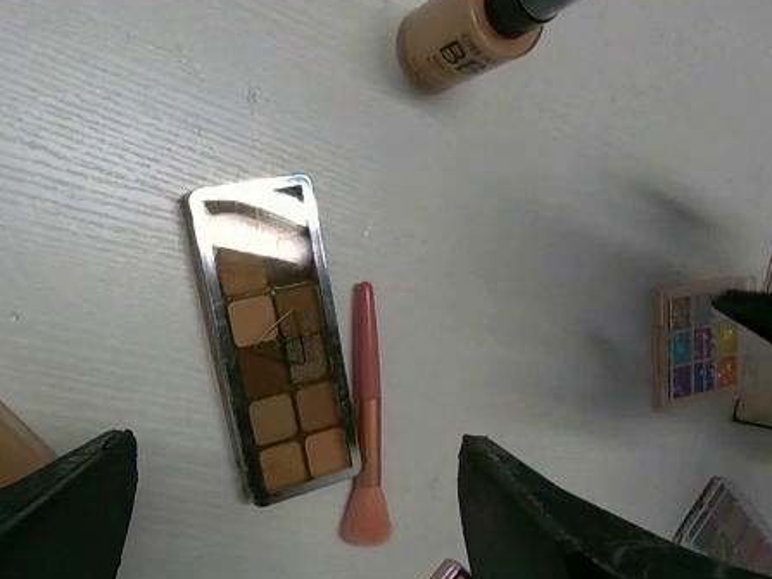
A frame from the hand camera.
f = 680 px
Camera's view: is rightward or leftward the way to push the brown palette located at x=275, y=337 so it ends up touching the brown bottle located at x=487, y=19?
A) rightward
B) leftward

A

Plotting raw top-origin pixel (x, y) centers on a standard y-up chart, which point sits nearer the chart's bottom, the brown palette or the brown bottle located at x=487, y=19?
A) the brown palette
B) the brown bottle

B

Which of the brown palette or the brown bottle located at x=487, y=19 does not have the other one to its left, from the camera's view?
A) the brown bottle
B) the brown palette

B

